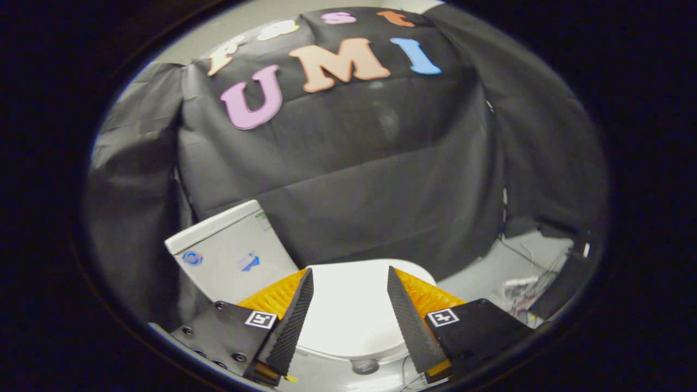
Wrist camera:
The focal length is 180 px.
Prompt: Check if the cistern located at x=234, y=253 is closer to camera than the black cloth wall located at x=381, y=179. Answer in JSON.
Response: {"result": true}

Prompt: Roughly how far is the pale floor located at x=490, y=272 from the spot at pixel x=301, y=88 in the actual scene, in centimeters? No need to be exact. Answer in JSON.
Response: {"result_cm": 119}

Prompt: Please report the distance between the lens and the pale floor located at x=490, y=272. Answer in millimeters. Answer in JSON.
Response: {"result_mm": 576}

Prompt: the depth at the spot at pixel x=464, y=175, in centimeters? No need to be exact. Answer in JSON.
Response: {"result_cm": 67}

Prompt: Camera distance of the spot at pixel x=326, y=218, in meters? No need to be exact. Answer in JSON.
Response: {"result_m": 0.70}

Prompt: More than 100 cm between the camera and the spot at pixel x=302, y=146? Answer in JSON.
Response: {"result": false}

